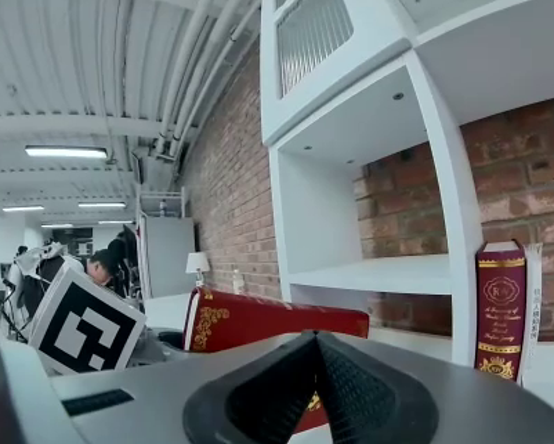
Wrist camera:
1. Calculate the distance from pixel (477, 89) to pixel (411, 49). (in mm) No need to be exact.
148
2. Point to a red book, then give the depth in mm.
(272, 321), 207 mm
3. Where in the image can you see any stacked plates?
Stacked plates not visible.
